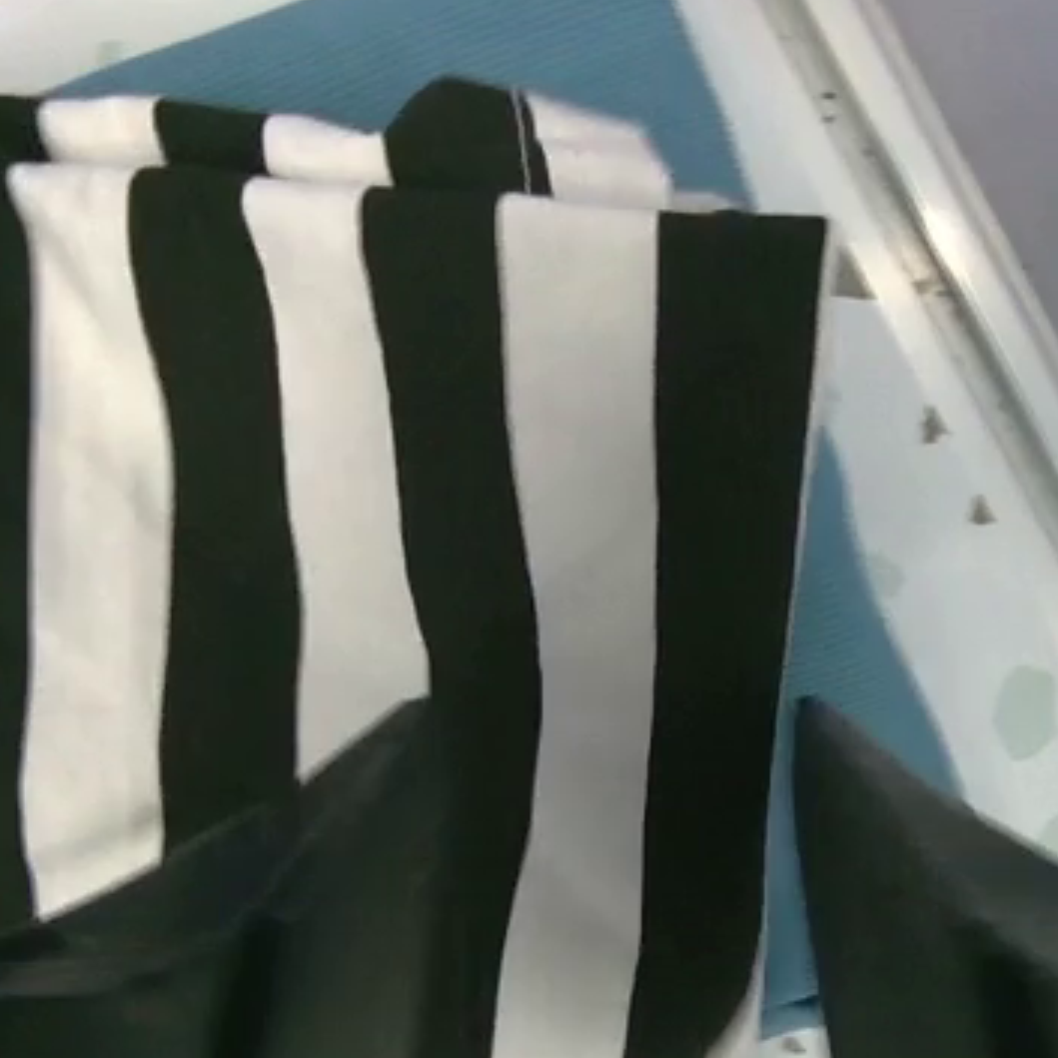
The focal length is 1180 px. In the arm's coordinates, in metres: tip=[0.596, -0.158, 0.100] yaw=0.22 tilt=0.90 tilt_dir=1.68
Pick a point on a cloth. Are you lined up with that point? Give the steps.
Cloth: pixel (558, 13)
Where the gripper would land, going straight down: (591, 708)
Error right in the image ≈ -0.004 m
Error up in the image ≈ 0.115 m
Image right, in the arm's axes = (cos(yaw), sin(yaw)) = (cos(0.22), sin(0.22)) = (0.976, 0.218)
Image up, in the arm's axes = (-sin(yaw), cos(yaw)) = (-0.218, 0.976)
Move = error right × image right + error up × image up = -0.004 × (0.976, 0.218) + 0.115 × (-0.218, 0.976) = (-0.029, 0.111) m
Goal = tip + move = (0.596, -0.158) + (-0.029, 0.111) = (0.567, -0.047) m
Length of the move = √((-0.029)² + 0.111²) = 0.115 m
Lined up (within 0.02 m)? 0.115 ≥ 0.02, so no
